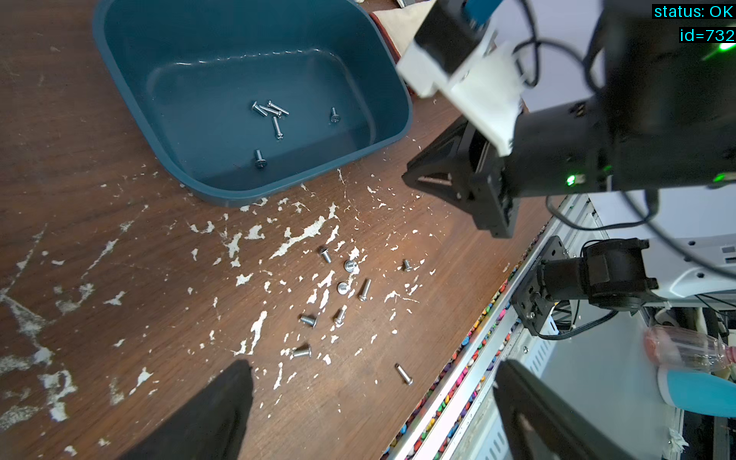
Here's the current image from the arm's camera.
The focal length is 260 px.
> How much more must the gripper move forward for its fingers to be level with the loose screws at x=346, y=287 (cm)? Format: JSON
{"value_cm": 15.5}
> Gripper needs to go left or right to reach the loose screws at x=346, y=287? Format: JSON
{"value": "left"}
